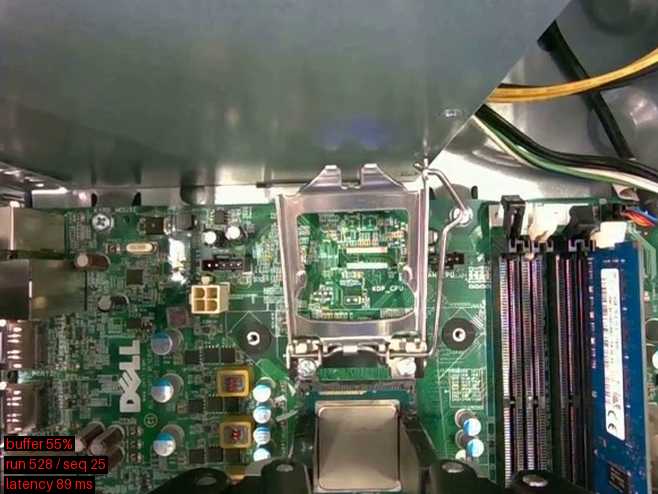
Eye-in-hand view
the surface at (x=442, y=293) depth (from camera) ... 164mm
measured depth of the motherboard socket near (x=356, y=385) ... 157mm
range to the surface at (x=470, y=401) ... 162mm
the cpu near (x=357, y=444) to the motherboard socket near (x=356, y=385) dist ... 21mm
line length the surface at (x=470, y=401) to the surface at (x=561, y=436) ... 33mm
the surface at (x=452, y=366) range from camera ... 162mm
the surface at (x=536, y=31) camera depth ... 65mm
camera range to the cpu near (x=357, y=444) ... 155mm
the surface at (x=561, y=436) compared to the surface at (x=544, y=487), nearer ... the surface at (x=544, y=487)
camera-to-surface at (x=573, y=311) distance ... 156mm
